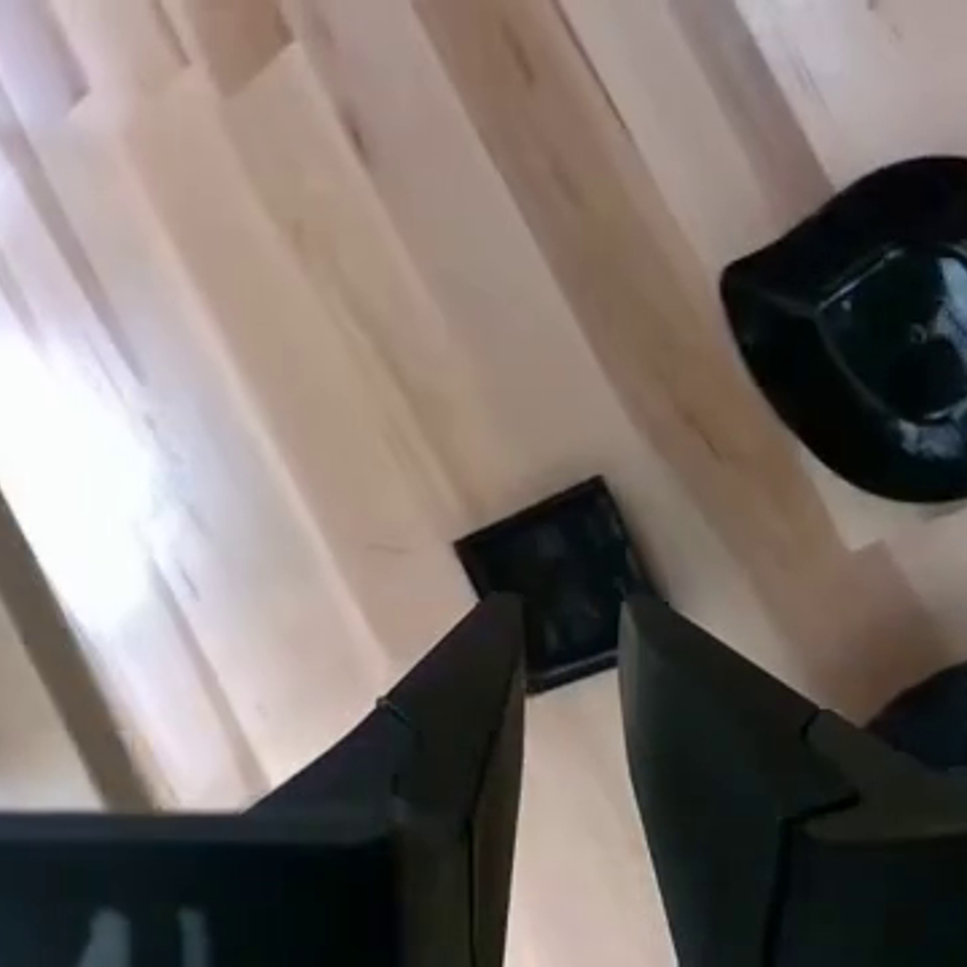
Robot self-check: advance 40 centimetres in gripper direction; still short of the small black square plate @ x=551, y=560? nope
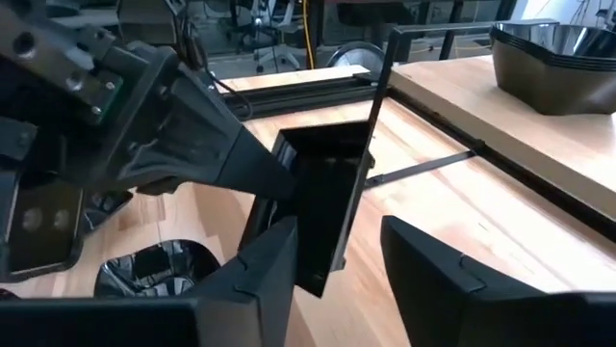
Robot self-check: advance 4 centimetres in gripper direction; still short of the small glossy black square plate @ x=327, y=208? nope
